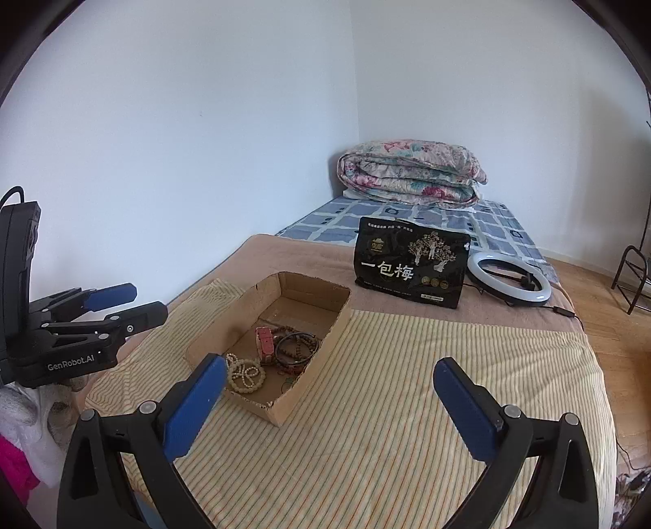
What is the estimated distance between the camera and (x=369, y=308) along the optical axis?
48.7 centimetres

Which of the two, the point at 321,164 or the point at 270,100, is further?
the point at 321,164

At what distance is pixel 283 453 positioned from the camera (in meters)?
0.253

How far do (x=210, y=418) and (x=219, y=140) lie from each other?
65.8 cm

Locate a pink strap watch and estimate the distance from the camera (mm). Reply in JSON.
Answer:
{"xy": [265, 344], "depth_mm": 344}

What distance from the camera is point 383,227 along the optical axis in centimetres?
49.7

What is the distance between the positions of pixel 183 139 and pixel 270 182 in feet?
1.264

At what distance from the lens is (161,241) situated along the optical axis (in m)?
0.488

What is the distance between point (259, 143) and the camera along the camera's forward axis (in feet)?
2.329

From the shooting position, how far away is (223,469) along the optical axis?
22.7cm

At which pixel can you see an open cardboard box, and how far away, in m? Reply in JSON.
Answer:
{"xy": [338, 322], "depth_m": 0.380}

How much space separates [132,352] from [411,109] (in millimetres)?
1779

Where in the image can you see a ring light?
[509, 280]

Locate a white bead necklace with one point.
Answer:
(244, 372)

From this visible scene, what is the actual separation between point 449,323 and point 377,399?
0.688ft

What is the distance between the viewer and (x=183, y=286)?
1.891 ft

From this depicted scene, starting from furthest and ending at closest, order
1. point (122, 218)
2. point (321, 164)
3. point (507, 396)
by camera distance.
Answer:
1. point (321, 164)
2. point (122, 218)
3. point (507, 396)

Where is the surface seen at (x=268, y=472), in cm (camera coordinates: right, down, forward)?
(-7.0, 22.5, 22.9)

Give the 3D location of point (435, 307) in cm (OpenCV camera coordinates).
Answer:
(21.9, 4.9, 47.4)

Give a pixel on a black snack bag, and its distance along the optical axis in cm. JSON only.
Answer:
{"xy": [411, 264], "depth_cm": 48.4}

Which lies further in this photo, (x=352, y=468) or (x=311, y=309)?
(x=311, y=309)

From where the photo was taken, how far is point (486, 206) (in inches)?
47.06
